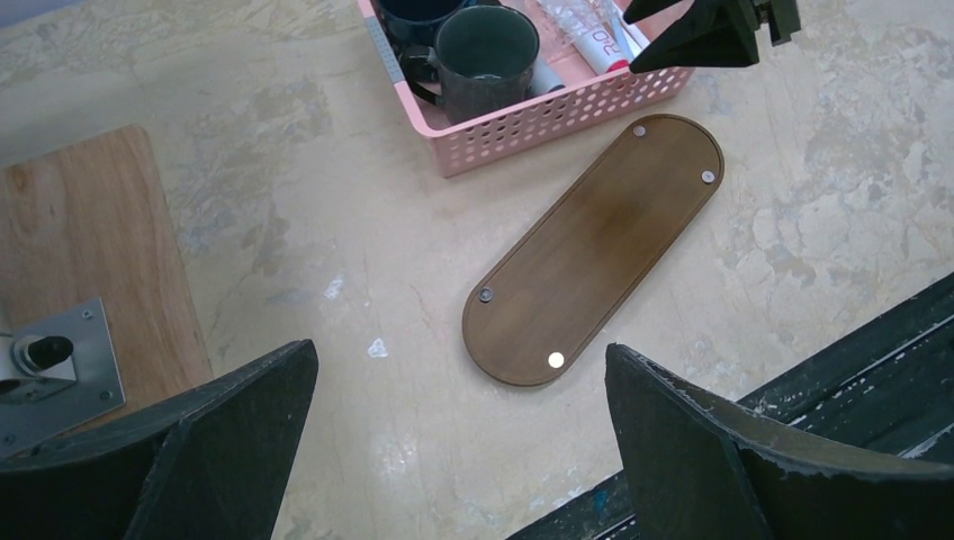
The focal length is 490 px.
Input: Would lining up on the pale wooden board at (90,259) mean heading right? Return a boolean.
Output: False
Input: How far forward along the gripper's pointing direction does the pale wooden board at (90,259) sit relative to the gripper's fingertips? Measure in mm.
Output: About 215 mm along the axis.
